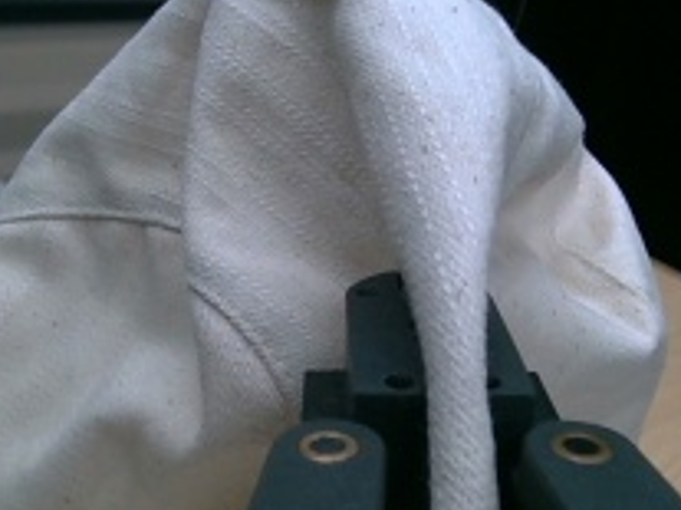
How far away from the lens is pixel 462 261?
9.0 cm

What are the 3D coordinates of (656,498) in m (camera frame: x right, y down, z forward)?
(0.028, 0.022, 0.063)

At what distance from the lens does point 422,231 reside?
9.1 centimetres

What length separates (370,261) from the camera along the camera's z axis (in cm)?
12.4

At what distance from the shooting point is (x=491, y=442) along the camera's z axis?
0.262 ft

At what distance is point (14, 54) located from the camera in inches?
52.51

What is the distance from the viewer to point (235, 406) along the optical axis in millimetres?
113

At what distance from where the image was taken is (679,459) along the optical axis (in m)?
0.438

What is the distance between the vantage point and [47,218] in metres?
0.152

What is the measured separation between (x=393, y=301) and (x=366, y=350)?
1.7cm

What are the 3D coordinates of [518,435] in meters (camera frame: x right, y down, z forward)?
(0.020, 0.021, 0.081)

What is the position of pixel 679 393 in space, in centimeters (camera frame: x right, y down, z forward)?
(24.1, 9.8, 50.2)

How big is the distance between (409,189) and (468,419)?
0.102ft

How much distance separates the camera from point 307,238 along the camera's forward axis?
0.415ft

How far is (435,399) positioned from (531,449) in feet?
0.045
